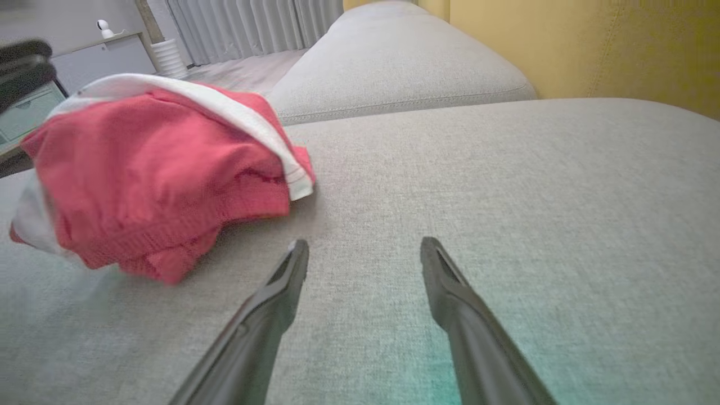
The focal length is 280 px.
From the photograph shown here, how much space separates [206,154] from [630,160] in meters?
0.29

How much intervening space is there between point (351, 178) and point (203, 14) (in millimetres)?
3975

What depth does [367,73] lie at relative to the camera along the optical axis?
1.795 feet

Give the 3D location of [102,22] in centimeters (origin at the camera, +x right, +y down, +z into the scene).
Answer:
(-207.0, -162.6, 207.8)

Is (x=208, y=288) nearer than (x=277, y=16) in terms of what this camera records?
Yes

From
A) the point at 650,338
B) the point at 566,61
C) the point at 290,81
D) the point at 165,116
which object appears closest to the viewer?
the point at 650,338

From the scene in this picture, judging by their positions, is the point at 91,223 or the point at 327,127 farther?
the point at 327,127

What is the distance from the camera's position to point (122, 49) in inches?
81.29

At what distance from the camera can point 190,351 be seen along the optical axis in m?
0.13

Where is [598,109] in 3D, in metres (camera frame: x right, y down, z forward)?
(0.251, -0.122, 0.283)

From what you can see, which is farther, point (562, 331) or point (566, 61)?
point (566, 61)

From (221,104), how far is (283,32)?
12.087 ft

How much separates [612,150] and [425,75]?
0.38m

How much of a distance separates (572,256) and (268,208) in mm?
173

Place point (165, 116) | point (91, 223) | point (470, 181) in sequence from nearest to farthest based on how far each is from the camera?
point (91, 223), point (165, 116), point (470, 181)

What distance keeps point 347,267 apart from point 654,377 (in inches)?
5.46

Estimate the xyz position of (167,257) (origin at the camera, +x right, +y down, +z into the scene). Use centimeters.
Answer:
(-10.3, 1.8, 14.6)

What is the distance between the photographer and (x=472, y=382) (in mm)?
62

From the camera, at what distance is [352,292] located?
0.14 metres

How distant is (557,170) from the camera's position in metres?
0.20

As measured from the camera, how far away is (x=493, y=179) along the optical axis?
0.653 feet

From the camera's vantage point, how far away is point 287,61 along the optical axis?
2724 millimetres

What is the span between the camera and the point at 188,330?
141 mm
